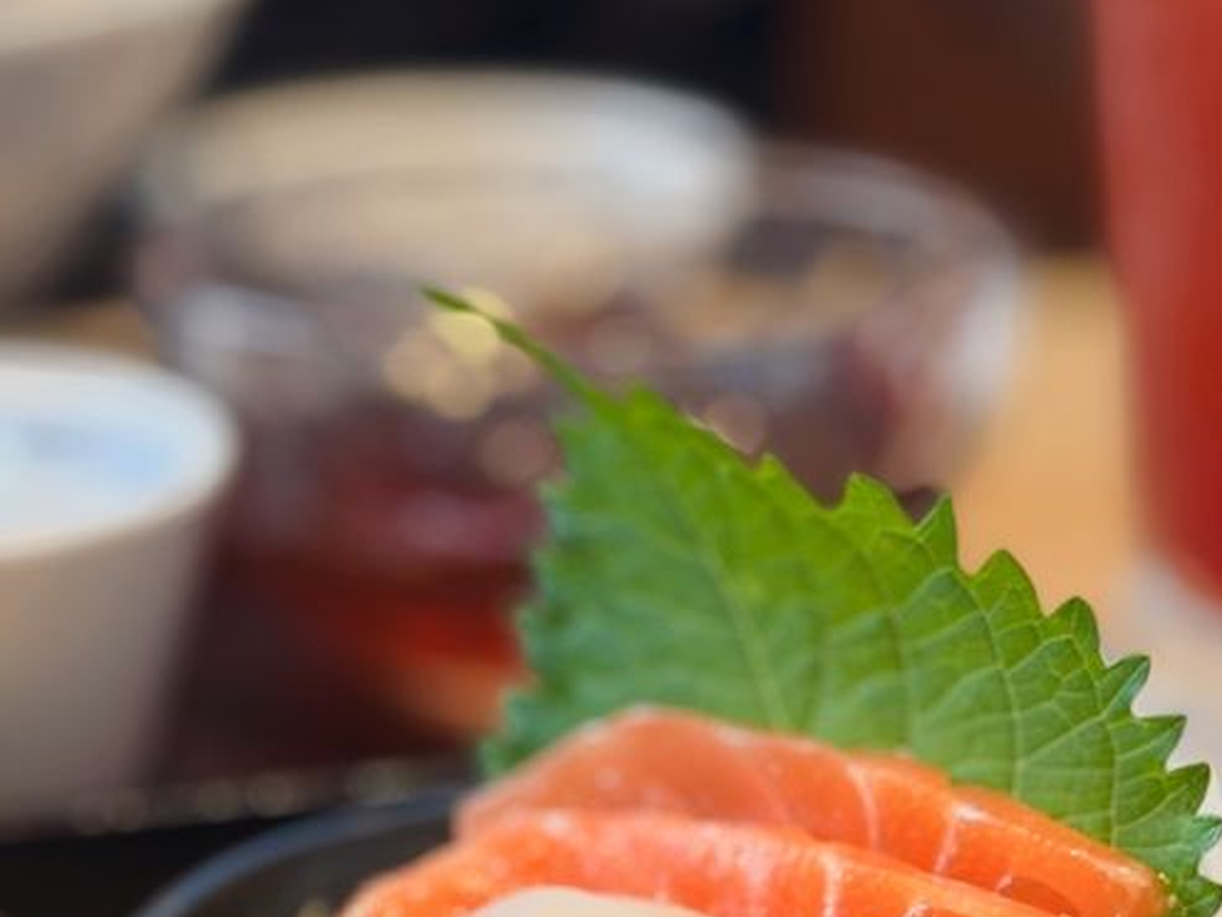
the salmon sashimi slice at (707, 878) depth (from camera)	376 millimetres
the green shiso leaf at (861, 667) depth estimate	392 millimetres
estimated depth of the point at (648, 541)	407 millimetres
